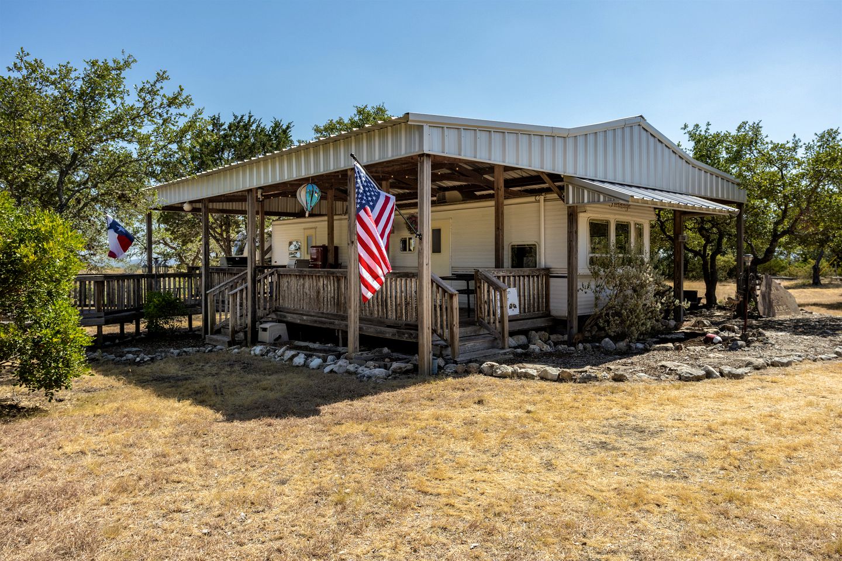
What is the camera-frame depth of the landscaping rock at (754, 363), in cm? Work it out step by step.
Edges: (745, 362), (767, 364)
Actual span parallel to the image plane: about 33.4 cm
Span in pixels = sqrt((767 - 745)^2 + (364 - 362)^2) = 22 px
Focal length: about 550 px
Distance from the camera = focal length * actual span / span in pixels = 550 * 33.4 / 22 = 835.0 cm
